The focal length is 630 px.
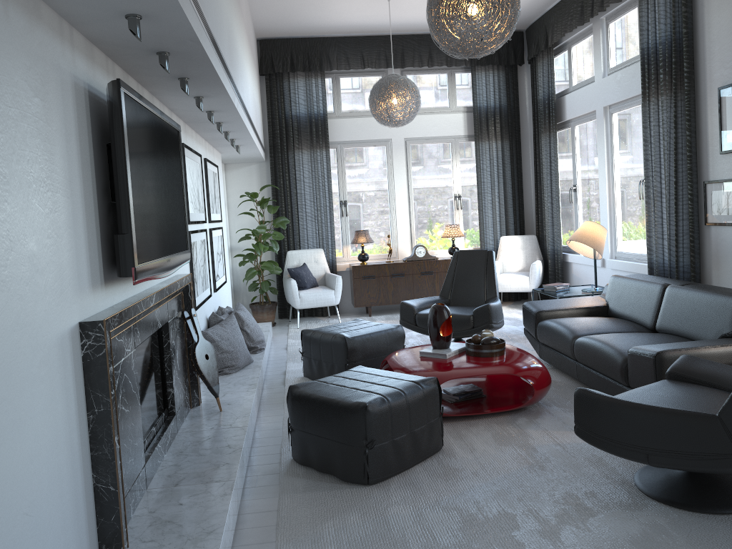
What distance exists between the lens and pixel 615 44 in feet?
19.5

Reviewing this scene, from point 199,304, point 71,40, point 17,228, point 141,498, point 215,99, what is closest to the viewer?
point 17,228

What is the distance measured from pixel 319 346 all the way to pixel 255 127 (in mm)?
2373

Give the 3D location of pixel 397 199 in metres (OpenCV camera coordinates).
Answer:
(0.38, -0.60, 7.76)

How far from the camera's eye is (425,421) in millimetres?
3037

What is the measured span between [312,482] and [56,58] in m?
2.01

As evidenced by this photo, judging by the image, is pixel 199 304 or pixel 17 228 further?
pixel 199 304

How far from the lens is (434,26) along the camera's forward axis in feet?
11.2

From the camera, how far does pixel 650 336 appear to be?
3812 millimetres

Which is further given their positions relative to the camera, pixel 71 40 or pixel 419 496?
pixel 419 496

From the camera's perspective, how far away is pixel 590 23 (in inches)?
247

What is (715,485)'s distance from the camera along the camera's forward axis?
248 cm

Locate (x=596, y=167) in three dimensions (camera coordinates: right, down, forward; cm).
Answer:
(235, -83, 647)

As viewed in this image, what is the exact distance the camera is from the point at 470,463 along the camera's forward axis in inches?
117

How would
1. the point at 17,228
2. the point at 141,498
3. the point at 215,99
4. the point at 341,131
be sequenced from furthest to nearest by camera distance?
the point at 341,131 > the point at 215,99 > the point at 141,498 > the point at 17,228

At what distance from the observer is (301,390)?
308 centimetres

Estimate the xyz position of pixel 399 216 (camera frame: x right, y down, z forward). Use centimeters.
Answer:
(42, -39, 778)

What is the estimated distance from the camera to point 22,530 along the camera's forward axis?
1.52m

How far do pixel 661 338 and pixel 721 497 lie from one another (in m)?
1.45

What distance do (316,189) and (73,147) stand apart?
545 cm

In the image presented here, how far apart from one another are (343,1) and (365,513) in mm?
5127

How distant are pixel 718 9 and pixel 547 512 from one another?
3766 millimetres
